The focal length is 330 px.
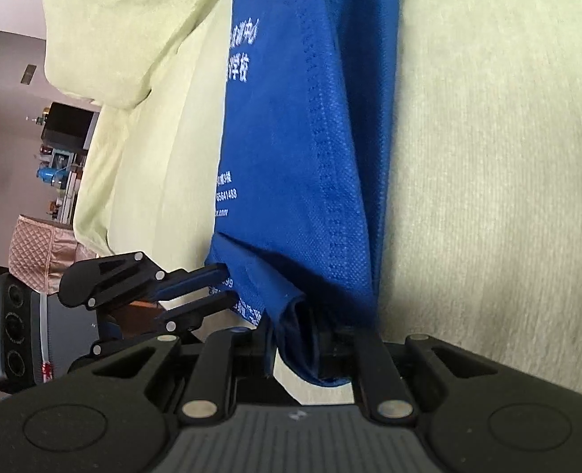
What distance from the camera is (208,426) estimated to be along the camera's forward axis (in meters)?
0.052

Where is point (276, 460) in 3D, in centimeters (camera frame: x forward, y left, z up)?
(4.5, 0.2, -3.6)

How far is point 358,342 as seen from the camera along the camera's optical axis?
0.087 m

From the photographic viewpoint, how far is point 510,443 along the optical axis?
0.131 feet

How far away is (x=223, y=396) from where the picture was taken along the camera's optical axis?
6.2 cm

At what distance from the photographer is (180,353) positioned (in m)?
0.082

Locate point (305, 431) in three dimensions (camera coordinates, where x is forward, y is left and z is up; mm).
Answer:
(52, -2, -35)

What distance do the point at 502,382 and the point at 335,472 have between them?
4.2 centimetres

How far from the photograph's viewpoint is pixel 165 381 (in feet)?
0.226

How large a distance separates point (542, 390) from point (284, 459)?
0.055 meters

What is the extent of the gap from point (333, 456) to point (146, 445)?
3.2cm

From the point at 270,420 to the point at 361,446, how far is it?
1.7cm

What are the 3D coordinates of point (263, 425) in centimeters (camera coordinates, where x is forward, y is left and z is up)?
(5.3, 0.5, -3.4)

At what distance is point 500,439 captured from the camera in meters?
0.042

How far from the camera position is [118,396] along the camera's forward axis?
0.055 m

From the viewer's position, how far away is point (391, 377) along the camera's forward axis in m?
0.066

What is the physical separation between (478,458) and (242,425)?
0.042 metres

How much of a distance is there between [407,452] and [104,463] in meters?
0.050
